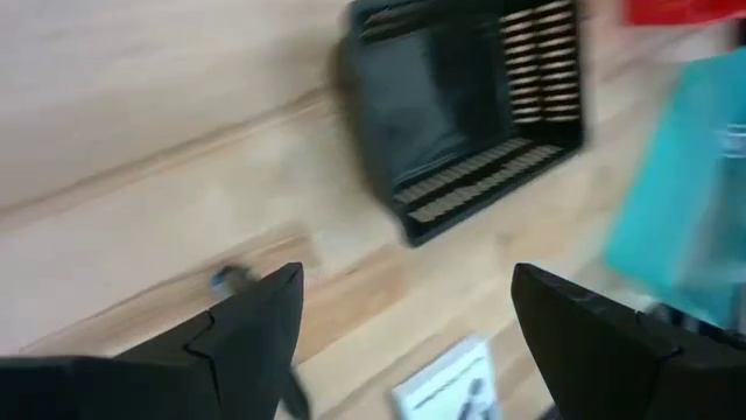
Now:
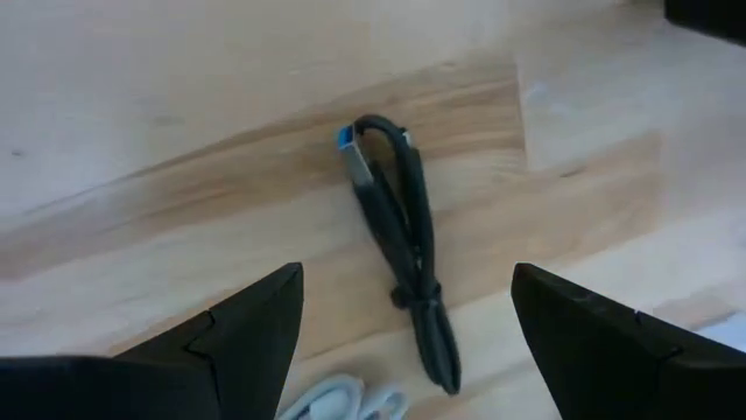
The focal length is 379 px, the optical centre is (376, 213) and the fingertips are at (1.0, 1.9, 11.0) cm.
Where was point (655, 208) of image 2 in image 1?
[404, 282]
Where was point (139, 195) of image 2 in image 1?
[95, 327]
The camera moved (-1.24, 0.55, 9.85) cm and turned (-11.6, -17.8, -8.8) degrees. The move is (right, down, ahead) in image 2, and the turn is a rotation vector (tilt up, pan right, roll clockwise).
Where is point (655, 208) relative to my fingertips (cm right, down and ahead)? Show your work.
Match in image 1: (404, 282)
Lens distortion: small
With the camera's turn undone = (404, 282) rotated by (11.6, 17.8, 8.8) degrees = (522, 219)
Shift in x = 522 - 655 = -133 px
Pixels from centre = 522 - 376 = 146 px
Depth = (focal length * move right - pixels from centre * move ahead) / shift = (379 * (-1.24) - 146 * 9.85) / (-133) = (-469.96 - 1438.1) / (-133) = -1908.06 / (-133) = 14.3 cm
Right of the camera ≈ 10.7 cm
Down from the camera ≈ -0.2 cm
Offset = (right, down, depth) - fingertips = (10.7, -0.2, 14.3) - (1.0, 1.9, 11.0) = (9.7, -2.1, 3.3) cm
Between the fingers? no
